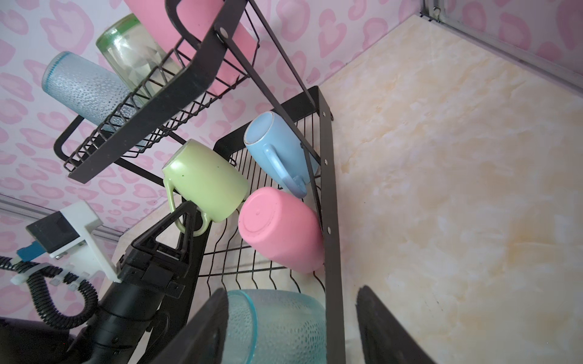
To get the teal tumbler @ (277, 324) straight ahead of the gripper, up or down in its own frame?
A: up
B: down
B
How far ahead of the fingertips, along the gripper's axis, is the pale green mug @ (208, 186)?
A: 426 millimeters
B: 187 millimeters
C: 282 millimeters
B
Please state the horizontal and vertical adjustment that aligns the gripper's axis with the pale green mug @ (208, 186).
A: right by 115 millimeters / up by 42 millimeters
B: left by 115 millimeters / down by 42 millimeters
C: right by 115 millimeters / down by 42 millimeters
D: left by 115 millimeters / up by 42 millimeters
B
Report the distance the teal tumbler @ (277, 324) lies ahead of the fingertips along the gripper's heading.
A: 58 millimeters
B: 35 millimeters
B
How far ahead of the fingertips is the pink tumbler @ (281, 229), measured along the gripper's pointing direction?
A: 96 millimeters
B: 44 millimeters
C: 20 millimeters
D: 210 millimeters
A
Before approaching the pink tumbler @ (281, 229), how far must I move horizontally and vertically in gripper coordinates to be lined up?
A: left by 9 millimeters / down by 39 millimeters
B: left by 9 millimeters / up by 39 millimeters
A
